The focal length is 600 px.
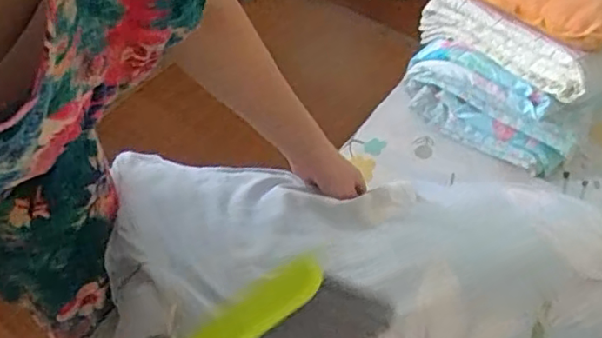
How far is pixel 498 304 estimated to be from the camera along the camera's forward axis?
59.3cm

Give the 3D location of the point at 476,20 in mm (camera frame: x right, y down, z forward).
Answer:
(303, -257, 1044)

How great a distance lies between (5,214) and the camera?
0.588 m

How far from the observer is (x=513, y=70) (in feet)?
3.306

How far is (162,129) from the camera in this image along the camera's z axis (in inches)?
70.06

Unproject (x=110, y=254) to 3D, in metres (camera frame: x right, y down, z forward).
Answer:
(-0.215, 0.096, 0.672)

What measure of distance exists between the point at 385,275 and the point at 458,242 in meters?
0.098

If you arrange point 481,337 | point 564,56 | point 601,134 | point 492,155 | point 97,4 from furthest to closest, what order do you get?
point 601,134 → point 492,155 → point 564,56 → point 481,337 → point 97,4

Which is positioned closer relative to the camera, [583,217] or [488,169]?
[583,217]

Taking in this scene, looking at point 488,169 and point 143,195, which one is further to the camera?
point 488,169

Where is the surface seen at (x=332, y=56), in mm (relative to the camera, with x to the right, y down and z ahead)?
(123, -438, 2327)

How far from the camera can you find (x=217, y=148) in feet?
5.954

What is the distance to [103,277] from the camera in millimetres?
693

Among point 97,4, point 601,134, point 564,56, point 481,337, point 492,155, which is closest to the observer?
point 97,4

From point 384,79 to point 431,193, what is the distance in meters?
1.533

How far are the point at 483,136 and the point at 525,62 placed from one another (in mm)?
140

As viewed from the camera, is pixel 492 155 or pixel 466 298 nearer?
pixel 466 298

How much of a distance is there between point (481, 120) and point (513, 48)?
13.0 centimetres

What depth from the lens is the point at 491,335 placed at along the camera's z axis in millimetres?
583

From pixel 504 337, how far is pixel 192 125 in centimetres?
136.5

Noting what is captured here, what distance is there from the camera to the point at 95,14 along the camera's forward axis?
31.8 centimetres

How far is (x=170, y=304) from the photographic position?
0.566 m

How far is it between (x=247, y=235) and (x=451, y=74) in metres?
0.573
